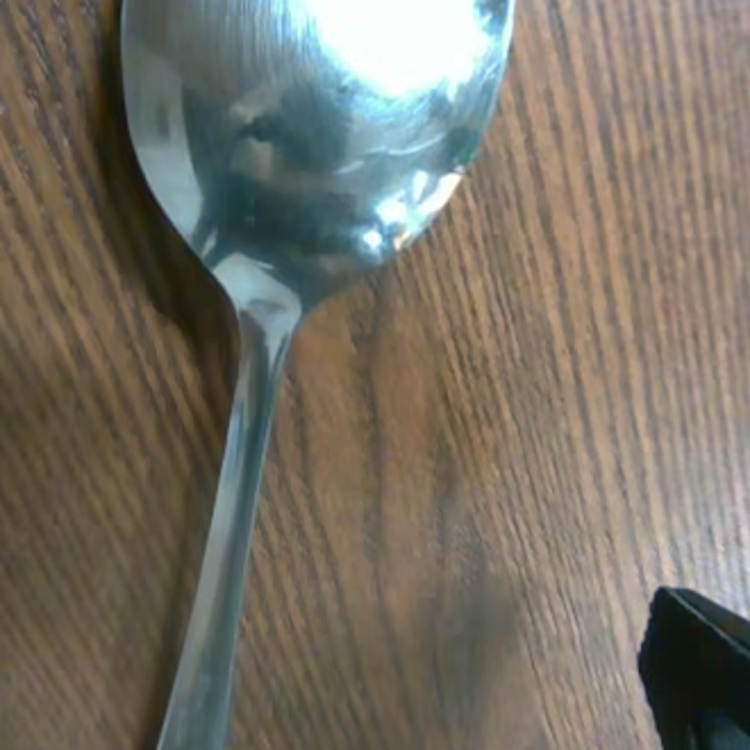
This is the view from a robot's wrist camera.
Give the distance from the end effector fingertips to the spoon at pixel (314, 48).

About 7.0cm

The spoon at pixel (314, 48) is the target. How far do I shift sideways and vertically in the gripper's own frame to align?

0.4cm to the right, then 6.7cm up

